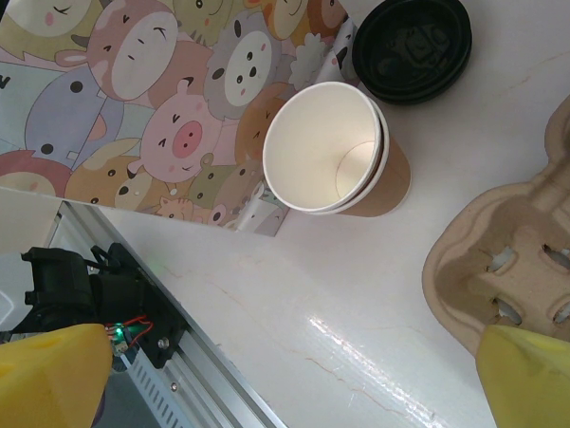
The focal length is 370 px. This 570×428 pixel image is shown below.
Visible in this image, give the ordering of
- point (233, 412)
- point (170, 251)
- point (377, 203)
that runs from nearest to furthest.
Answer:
point (377, 203) → point (233, 412) → point (170, 251)

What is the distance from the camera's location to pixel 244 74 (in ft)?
0.816

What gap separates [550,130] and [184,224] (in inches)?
15.17

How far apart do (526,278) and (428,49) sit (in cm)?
18.9

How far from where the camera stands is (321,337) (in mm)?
332

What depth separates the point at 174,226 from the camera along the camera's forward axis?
48.0 cm

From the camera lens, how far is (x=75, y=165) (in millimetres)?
204

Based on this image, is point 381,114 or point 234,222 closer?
point 381,114

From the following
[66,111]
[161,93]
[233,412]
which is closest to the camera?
[66,111]

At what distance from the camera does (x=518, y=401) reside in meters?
0.078

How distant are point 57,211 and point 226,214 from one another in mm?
527

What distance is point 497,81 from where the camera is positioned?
28.1cm

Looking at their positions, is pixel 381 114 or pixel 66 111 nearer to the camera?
pixel 66 111

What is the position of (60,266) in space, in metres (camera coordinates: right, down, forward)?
(-0.239, 0.055, 0.396)

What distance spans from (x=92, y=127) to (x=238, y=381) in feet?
0.940

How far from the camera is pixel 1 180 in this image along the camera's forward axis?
0.611ft

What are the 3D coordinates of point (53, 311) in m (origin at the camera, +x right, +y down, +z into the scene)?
(-0.232, 0.098, 0.374)

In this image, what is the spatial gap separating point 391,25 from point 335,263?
0.210 m

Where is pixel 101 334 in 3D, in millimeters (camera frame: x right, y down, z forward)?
(-46, 30, 93)

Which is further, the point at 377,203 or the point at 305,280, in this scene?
the point at 305,280

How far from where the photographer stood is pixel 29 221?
662 mm

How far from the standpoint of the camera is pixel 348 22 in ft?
1.022

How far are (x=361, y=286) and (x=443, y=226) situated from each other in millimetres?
83
